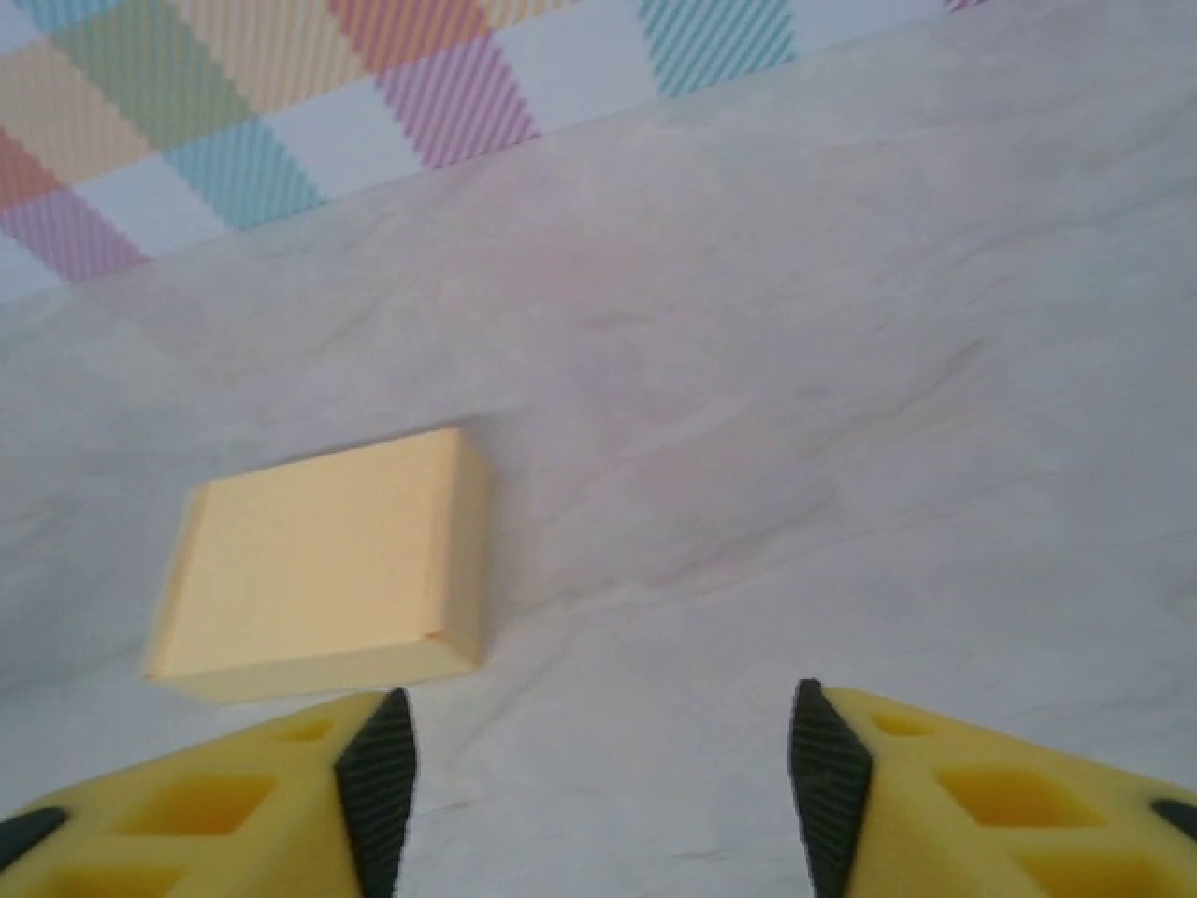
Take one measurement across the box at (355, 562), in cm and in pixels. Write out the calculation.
True size ≈ 16.1 cm
Edges: (164, 582), (492, 549)
Size in pixels = √((492 - 164)² + (582 - 549)²) = 330 px
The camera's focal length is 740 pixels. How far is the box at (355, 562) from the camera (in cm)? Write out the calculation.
Distance = focal length × true size / size in pixels = 740 × 16.1 / 330 = 36.1 cm
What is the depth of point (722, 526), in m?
0.32
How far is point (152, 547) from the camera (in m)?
0.43
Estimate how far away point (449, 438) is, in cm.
34.4
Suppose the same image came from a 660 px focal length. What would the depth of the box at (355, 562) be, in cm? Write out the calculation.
Distance = focal length × true size / size in pixels = 660 × 16.1 / 330 = 32.2 cm
